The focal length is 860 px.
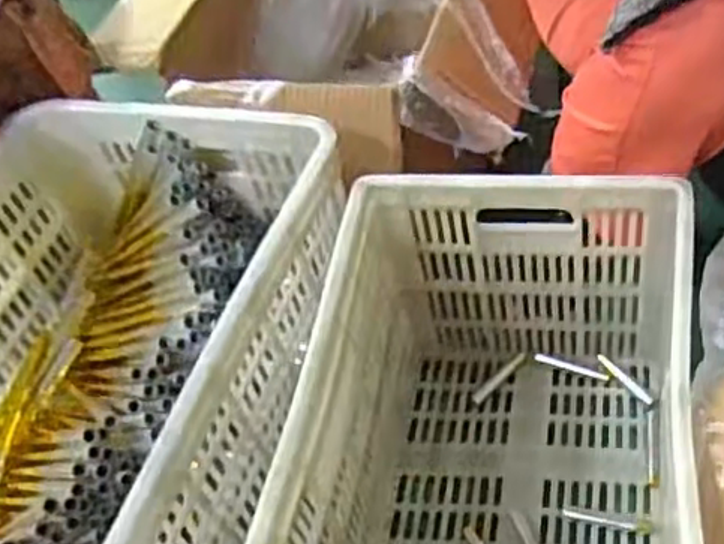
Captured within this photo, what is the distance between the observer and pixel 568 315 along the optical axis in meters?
0.89

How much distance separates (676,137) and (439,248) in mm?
259

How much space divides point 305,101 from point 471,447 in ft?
1.28

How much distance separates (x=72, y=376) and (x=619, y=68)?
644 mm

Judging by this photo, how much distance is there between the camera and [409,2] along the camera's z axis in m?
1.22

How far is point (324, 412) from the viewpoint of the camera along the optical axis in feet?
2.24

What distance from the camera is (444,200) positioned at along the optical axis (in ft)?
2.70

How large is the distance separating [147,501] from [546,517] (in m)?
0.38

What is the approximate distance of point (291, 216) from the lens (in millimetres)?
800

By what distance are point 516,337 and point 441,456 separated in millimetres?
156

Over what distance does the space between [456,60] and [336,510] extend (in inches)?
18.84

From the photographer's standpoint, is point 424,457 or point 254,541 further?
point 424,457

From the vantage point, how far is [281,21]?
3.790 feet

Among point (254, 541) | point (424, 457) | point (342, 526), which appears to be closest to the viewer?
point (254, 541)

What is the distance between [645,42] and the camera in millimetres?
699

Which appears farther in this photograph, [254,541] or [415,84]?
[415,84]

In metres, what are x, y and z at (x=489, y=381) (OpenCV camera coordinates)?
(0.143, 0.122, 0.939)

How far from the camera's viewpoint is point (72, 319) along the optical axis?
1015 mm

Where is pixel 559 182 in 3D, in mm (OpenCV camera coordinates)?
(185, -82, 787)

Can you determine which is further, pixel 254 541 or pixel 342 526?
pixel 342 526

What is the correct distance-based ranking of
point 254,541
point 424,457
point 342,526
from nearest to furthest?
point 254,541 < point 342,526 < point 424,457

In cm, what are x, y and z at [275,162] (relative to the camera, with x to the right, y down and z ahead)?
(-8.0, -10.7, 93.1)

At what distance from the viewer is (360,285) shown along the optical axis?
0.79 m
